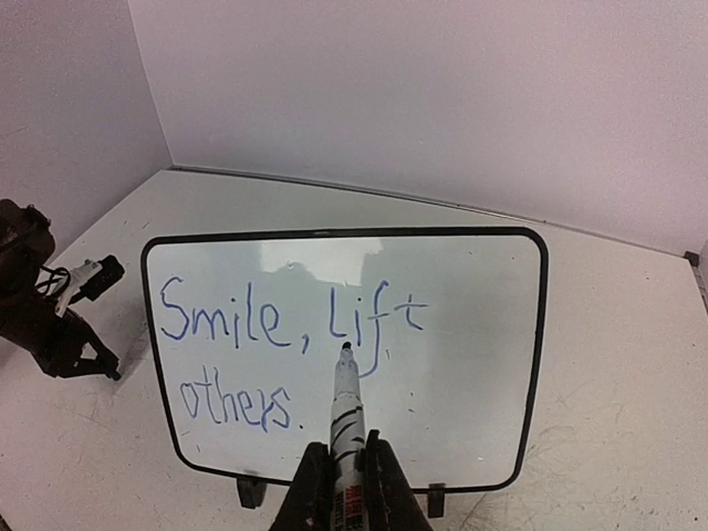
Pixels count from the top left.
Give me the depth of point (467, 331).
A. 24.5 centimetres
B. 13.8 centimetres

A.

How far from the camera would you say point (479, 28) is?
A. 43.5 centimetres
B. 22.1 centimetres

A.

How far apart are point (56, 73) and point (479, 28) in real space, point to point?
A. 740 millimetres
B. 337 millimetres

A.

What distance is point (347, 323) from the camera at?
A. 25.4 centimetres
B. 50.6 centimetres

A.

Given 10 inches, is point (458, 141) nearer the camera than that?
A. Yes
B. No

B.

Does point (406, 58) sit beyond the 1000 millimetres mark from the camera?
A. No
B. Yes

A.

